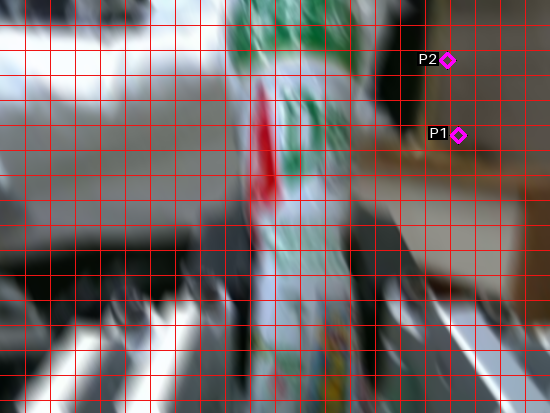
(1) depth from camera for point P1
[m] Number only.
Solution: 0.975
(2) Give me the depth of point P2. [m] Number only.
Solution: 0.989
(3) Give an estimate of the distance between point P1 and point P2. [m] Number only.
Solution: 0.152
